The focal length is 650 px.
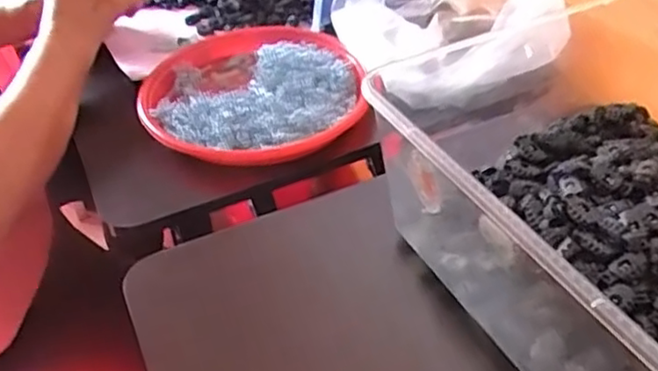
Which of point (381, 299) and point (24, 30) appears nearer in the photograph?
point (381, 299)

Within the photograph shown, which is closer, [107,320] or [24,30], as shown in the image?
[107,320]

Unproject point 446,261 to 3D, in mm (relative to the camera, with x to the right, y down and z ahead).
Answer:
(84, 54, 473)

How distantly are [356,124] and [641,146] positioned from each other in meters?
0.246

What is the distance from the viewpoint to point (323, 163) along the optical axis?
63.2 centimetres

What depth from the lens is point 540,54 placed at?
60.8cm

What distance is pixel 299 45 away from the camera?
0.748 metres

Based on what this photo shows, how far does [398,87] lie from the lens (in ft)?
2.049

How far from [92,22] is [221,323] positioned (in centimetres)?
45.2

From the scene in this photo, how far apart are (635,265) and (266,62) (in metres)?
0.438

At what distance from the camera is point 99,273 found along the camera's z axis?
0.668 meters

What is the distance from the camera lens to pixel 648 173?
0.451m

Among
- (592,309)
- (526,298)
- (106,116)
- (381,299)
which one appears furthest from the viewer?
(106,116)

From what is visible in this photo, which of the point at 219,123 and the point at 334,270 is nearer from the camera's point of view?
the point at 334,270

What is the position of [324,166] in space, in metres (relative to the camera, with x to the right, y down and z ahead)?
(-0.005, -0.018, 0.634)

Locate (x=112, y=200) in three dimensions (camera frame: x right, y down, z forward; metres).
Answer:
(-0.210, 0.014, 0.622)

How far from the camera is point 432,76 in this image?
0.596m

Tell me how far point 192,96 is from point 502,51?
12.16 inches

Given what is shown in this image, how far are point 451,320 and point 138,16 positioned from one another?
59.1 cm

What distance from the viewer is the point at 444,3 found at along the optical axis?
811 mm

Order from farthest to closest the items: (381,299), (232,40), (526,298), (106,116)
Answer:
(232,40) > (106,116) > (381,299) > (526,298)

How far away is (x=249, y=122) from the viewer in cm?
63.1
